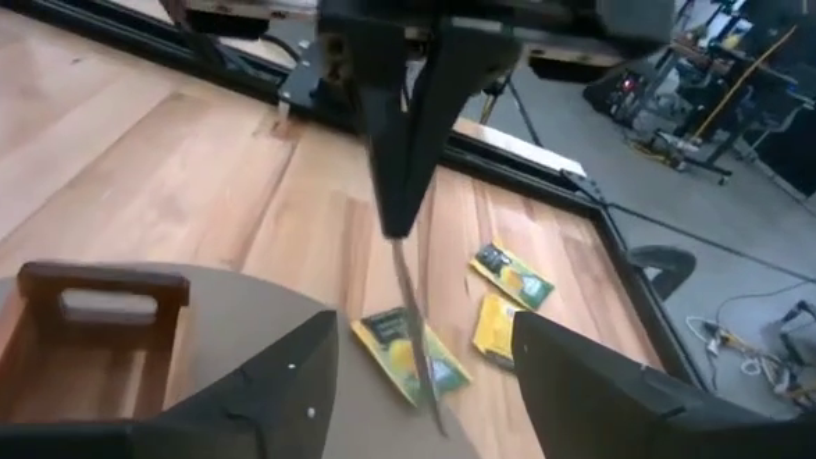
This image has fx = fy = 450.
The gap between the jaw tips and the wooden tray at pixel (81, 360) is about 20.9 cm.
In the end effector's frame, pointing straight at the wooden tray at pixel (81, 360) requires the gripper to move down.
